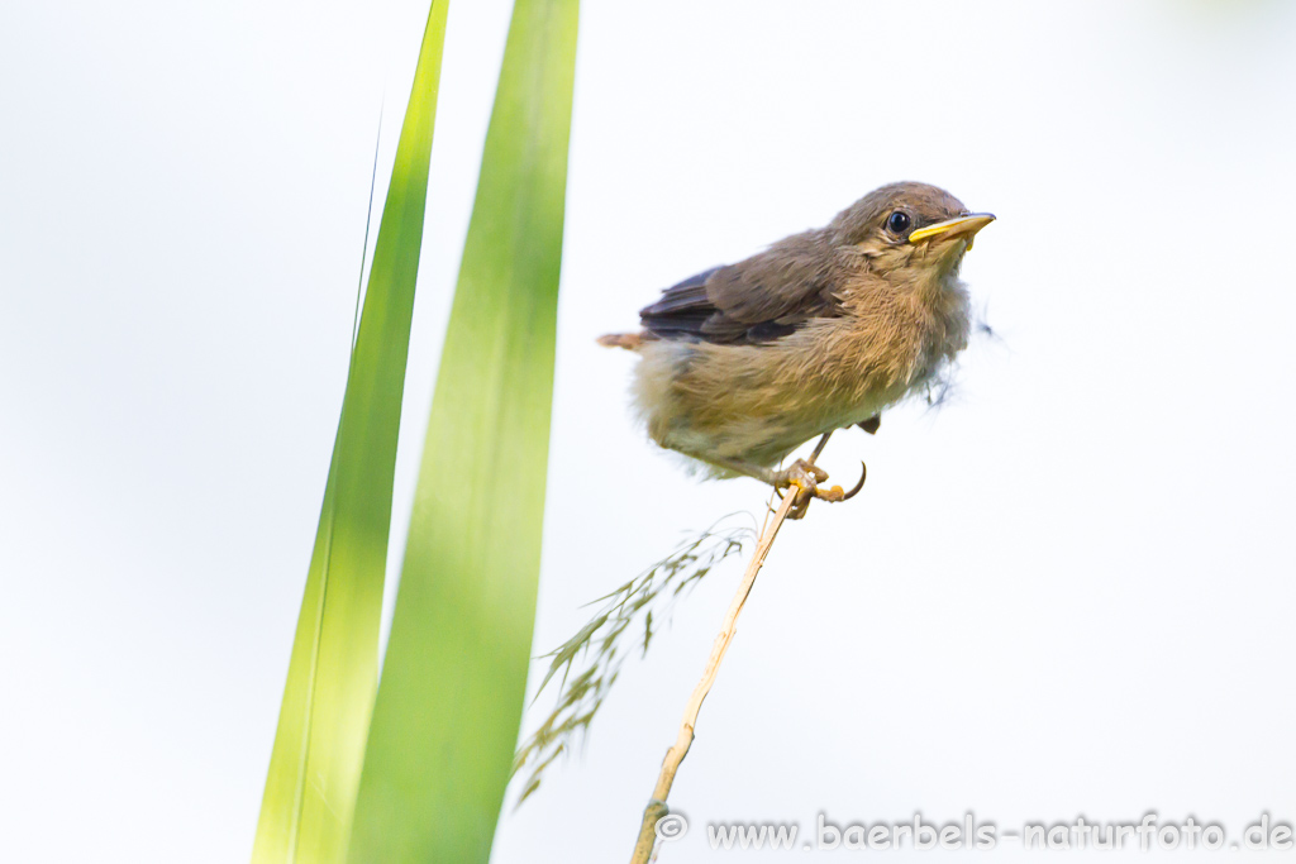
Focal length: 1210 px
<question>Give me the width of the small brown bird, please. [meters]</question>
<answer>0.041</answer>
